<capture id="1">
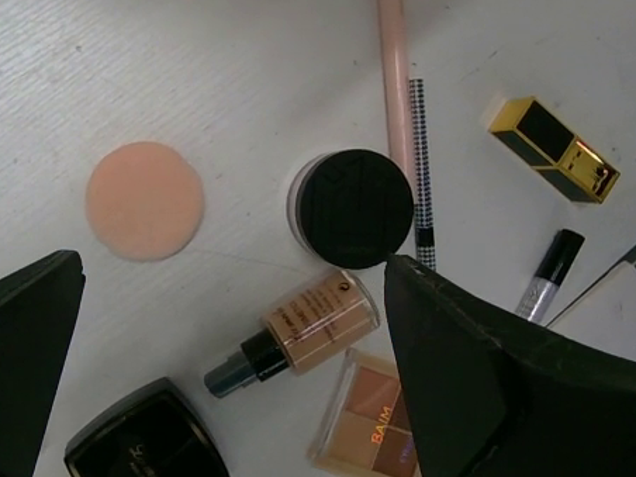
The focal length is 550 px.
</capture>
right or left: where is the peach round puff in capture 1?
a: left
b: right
a
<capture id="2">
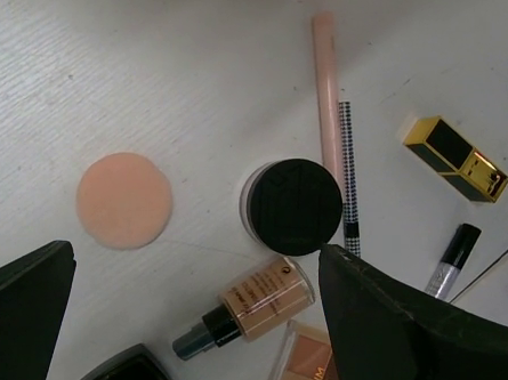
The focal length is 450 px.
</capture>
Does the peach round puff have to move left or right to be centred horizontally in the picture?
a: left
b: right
b
